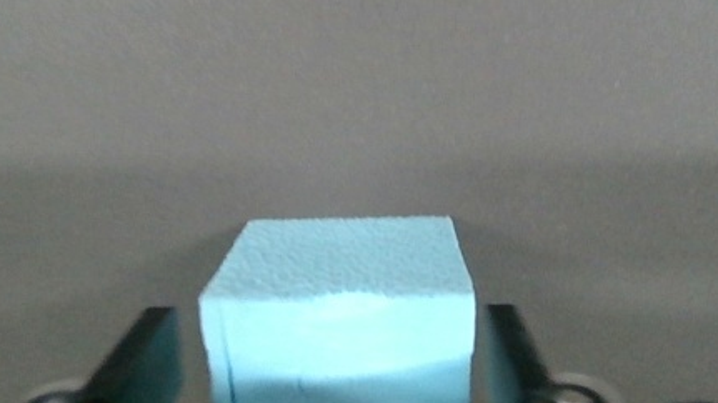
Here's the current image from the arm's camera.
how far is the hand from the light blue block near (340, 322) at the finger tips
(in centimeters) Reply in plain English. The distance from the fingertips to the light blue block near (340, 322) is 2.9 cm.
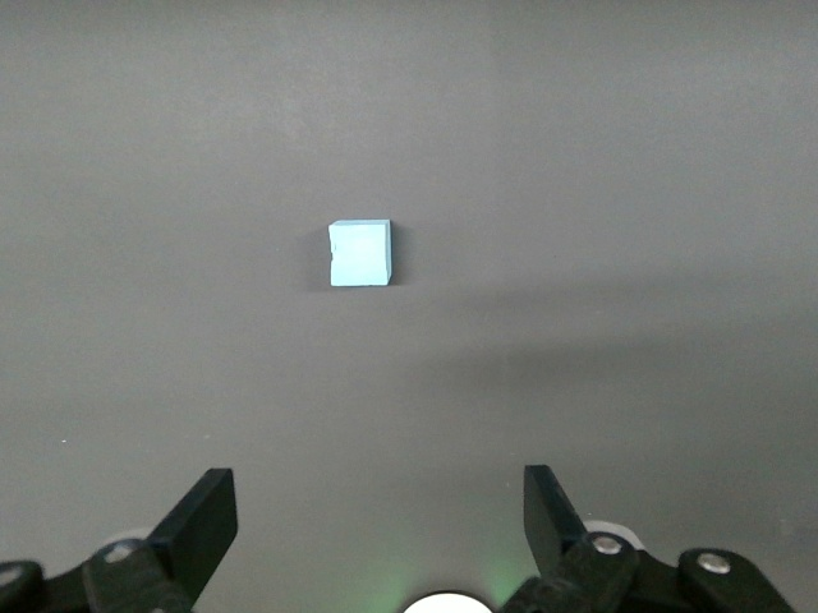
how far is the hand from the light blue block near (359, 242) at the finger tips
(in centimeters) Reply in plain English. The distance from the fingertips to the light blue block near (359, 242) is 36.9 cm.
